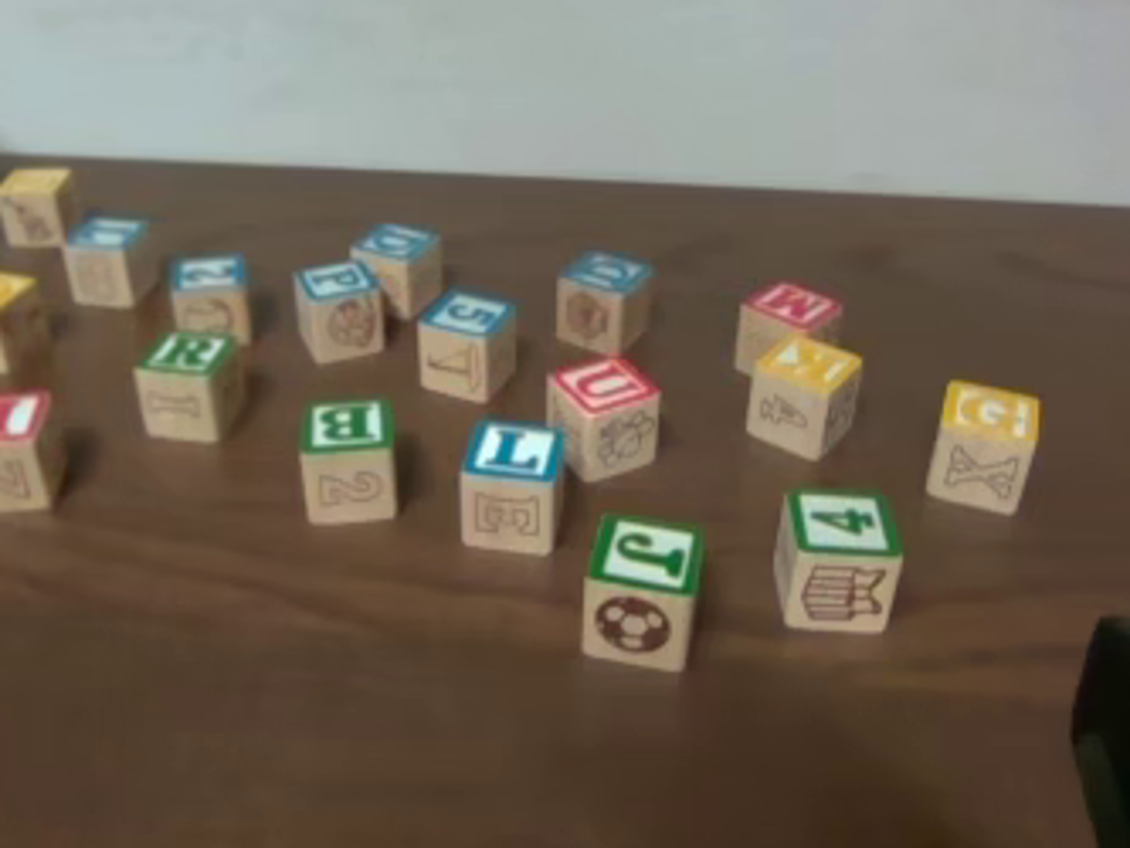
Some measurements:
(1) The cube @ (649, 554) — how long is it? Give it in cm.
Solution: 4.1 cm
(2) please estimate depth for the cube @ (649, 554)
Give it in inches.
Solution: 12.4 in
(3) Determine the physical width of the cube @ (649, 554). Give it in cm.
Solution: 2.9 cm
